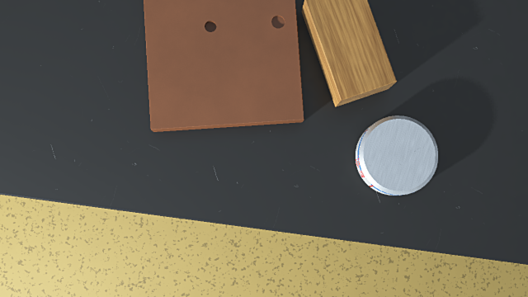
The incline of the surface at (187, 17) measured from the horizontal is 0°.
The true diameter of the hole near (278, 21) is 1.4cm.
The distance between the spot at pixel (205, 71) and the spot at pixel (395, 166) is 22.8cm.
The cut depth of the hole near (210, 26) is 0.7cm.
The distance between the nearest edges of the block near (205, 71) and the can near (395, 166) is 6.5cm.
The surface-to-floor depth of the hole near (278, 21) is 0.4cm.
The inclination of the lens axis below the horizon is 85°.
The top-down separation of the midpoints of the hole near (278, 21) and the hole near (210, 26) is 7.4cm.
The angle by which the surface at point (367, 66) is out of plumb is 90°.
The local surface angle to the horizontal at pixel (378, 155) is 0°.
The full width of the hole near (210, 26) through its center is 1.3cm.
